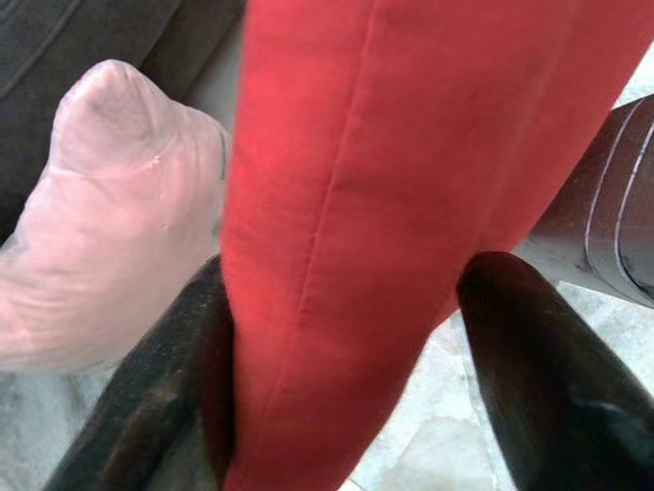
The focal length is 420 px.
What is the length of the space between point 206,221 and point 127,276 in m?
0.119

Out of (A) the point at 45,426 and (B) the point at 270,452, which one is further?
(A) the point at 45,426

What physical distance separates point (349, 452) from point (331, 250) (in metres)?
0.040

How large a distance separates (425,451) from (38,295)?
22.26 inches

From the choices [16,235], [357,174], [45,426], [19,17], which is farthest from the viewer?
[45,426]

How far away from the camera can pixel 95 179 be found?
1.414 ft

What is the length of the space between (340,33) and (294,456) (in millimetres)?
64

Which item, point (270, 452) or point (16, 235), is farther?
point (16, 235)

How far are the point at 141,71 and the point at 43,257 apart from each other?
0.251m

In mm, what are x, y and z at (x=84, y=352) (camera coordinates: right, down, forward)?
(-312, 139, 523)

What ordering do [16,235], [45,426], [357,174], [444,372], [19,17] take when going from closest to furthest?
[357,174]
[19,17]
[16,235]
[444,372]
[45,426]

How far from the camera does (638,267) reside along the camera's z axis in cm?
12.1

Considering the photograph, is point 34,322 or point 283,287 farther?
point 34,322

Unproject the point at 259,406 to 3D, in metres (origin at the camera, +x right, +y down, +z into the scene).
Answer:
(-0.011, 0.025, 0.064)

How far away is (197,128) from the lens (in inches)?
20.14

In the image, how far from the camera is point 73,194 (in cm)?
42.9

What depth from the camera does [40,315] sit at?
458 millimetres

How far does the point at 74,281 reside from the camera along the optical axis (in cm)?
45.8

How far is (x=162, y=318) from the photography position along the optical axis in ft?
0.209

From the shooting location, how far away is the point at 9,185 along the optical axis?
442 mm

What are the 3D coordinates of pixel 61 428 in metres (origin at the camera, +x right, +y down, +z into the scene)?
(-0.528, 0.364, 0.811)

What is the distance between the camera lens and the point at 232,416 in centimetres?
6.5

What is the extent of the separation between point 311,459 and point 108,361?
0.614 metres
